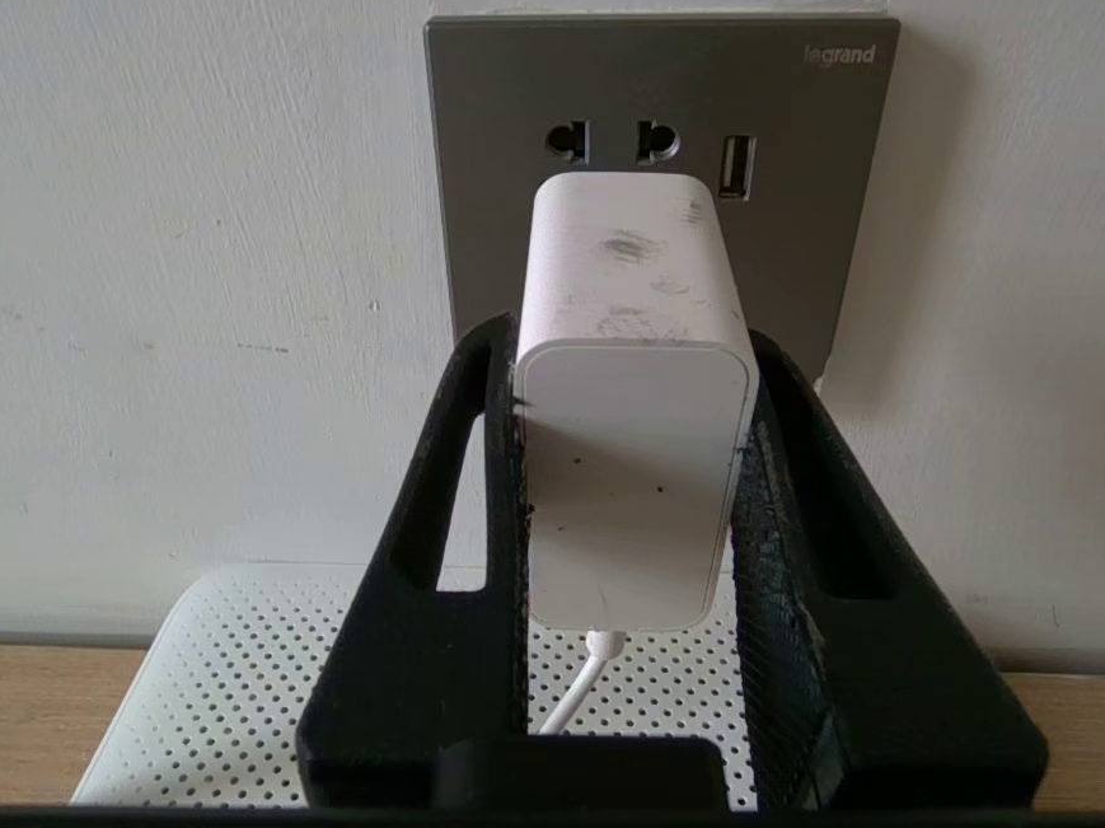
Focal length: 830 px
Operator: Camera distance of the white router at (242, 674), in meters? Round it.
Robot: About 0.21 m.
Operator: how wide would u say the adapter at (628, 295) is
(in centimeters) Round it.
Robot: Somewhere near 3 cm.
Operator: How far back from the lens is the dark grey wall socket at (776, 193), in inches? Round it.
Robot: The camera is 6 in from the dark grey wall socket at (776, 193).
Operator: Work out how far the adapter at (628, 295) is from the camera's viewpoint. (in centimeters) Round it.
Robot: 11 cm.
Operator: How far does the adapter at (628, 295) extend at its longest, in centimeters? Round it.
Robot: Estimated 7 cm.
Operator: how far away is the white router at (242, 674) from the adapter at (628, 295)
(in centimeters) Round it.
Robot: My estimate is 16 cm.
